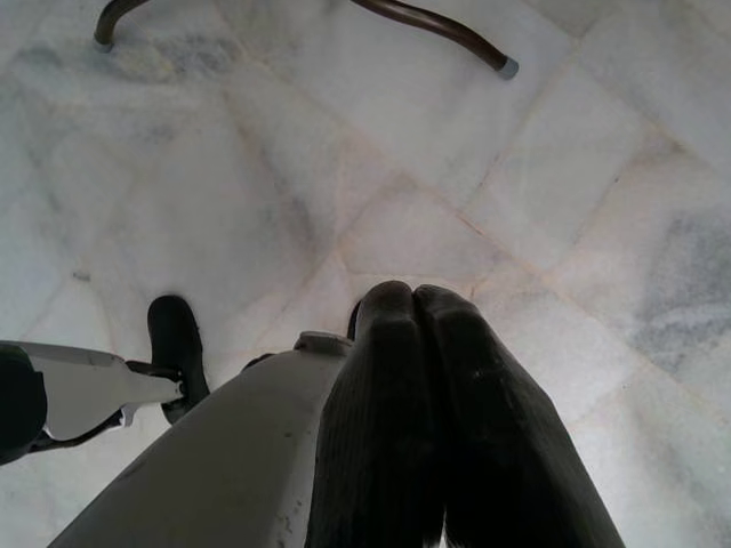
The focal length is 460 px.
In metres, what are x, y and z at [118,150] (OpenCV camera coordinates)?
(-0.385, -0.189, 0.711)

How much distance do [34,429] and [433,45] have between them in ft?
2.117

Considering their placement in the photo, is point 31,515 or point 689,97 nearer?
point 689,97

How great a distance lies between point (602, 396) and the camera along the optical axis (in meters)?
0.614

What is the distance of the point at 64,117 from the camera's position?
0.729m

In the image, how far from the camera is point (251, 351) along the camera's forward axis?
0.667 metres

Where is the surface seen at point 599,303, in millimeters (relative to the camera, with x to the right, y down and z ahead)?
(315, 43, 619)

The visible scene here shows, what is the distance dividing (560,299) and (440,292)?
1.940ft

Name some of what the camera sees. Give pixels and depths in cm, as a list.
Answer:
- floor (342,170): 66.3 cm

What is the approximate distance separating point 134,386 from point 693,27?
84.5 cm

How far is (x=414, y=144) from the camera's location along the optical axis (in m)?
0.652

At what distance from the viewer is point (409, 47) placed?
0.659 m

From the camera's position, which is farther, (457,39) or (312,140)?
(312,140)

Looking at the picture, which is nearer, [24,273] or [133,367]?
[133,367]

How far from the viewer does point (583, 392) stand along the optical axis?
616 mm

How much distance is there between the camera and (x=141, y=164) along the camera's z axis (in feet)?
2.310

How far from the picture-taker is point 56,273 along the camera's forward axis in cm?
71.8

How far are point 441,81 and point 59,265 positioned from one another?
64.6 centimetres
